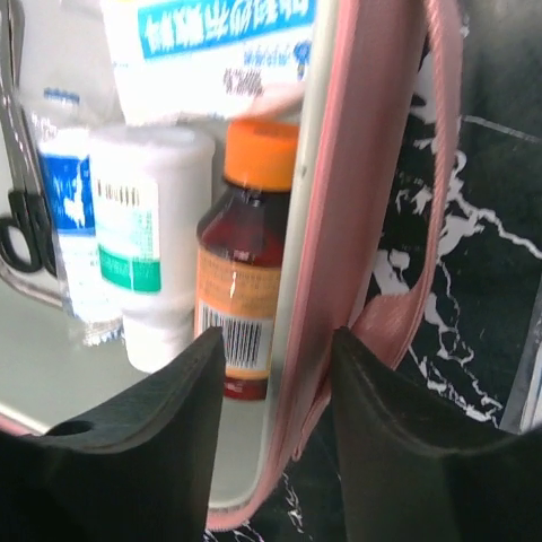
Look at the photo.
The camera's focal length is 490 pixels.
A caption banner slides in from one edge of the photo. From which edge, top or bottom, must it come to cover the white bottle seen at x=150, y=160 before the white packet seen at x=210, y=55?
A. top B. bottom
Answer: B
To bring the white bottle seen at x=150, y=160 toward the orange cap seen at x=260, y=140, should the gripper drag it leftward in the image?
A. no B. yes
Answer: A
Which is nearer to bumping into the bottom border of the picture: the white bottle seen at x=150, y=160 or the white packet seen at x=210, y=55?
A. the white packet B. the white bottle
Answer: B
